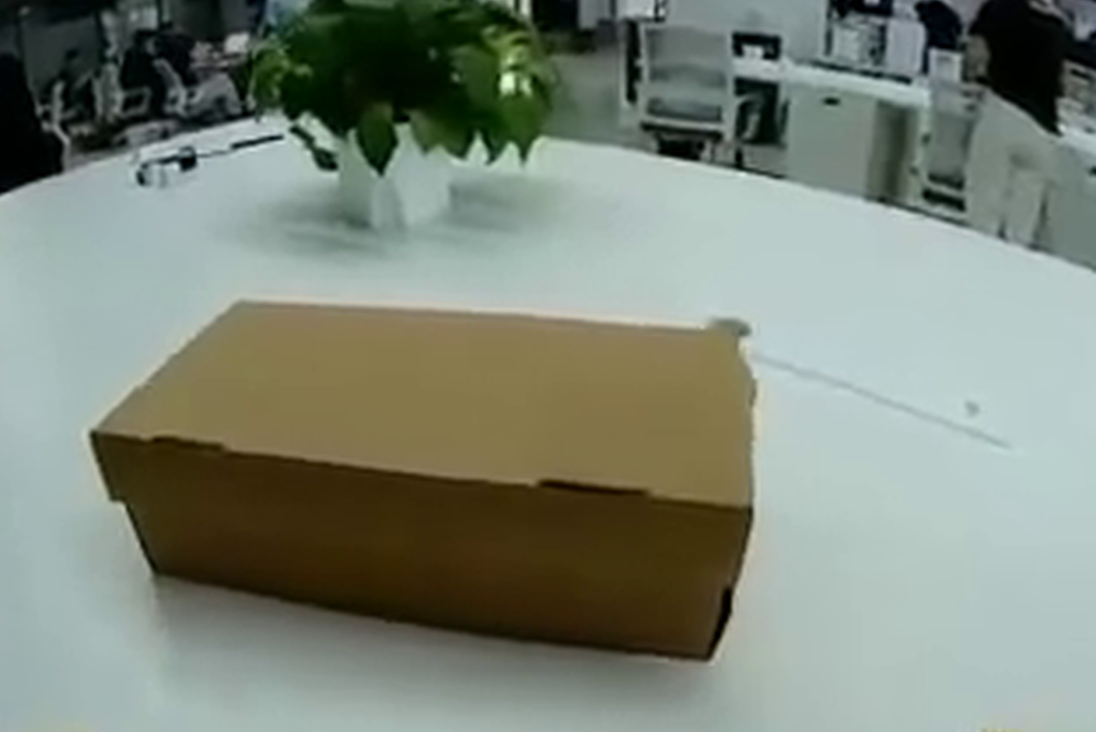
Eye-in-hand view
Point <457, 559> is 4.9 cm above the tabletop.
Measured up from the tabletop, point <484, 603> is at 2.4 cm.
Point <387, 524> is 6.4 cm above the tabletop.
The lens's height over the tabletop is 25.8 cm.
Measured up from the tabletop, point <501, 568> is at 4.7 cm.
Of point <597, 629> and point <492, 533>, point <597, 629> is lower.
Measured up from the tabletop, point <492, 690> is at 0.0 cm.
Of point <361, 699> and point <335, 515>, point <335, 515> is higher.
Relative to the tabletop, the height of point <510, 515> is 7.7 cm.
